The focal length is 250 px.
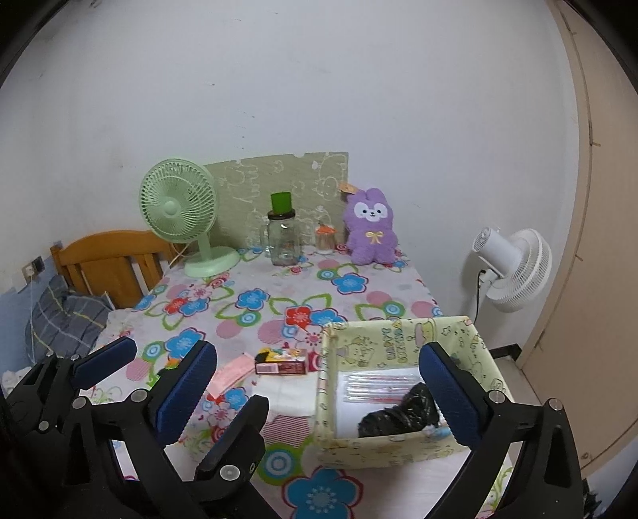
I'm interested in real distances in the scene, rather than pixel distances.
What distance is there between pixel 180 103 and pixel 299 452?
89.0 centimetres

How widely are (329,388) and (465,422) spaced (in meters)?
0.183

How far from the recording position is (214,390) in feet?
0.996

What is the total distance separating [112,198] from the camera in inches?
26.04

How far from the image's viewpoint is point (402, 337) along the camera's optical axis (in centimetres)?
28.9

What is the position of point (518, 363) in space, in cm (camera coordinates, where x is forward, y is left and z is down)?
(100.8, -117.9, 52.3)

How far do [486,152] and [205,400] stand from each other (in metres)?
0.973

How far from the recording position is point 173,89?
0.505 metres

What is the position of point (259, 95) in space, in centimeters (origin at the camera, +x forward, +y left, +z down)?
(54.7, 16.3, -50.5)

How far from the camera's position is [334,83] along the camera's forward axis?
533 mm

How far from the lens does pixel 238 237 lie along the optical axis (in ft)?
2.493

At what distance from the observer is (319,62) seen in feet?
1.634

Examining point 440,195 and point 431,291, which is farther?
point 431,291

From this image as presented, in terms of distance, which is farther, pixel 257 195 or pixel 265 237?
pixel 265 237

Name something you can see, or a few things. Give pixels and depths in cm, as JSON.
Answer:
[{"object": "black bag", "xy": [399, 415], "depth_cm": 23.4}, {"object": "purple plush bunny", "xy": [370, 228], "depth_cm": 61.1}, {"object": "folded white cloth", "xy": [288, 395], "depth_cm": 27.8}, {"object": "yellow cartoon-print box", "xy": [402, 338], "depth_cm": 29.0}]

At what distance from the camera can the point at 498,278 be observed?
24.70 inches

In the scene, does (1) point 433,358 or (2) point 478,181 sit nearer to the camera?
(1) point 433,358
